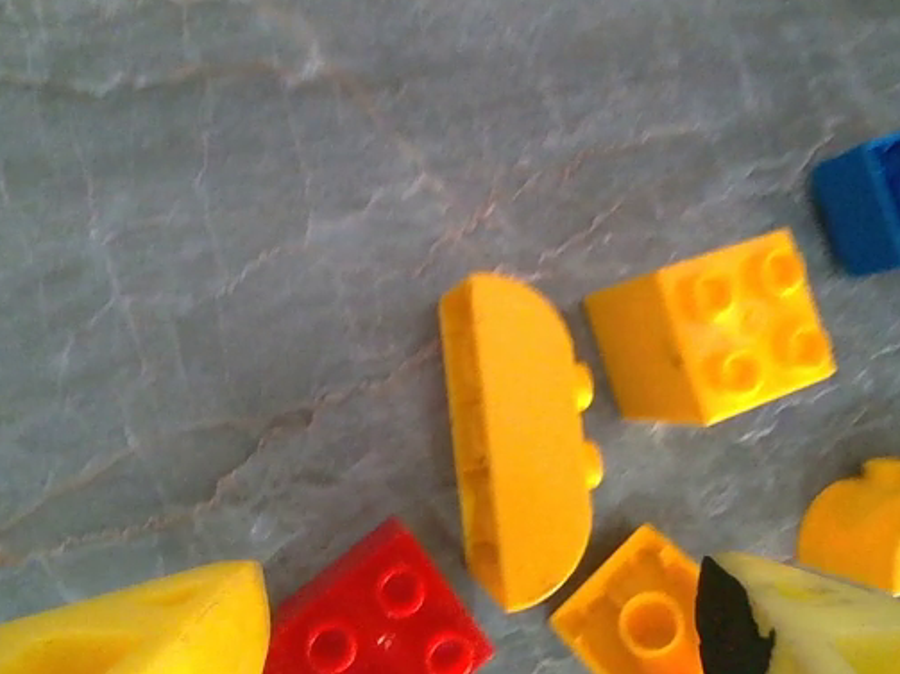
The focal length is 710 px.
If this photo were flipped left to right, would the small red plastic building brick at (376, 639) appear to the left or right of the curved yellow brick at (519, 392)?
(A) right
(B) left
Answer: A
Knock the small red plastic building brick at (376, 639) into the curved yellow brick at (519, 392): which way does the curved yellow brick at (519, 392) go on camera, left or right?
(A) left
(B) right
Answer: B
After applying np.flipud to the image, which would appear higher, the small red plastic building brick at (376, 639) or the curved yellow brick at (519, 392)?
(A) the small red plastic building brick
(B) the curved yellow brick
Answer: A
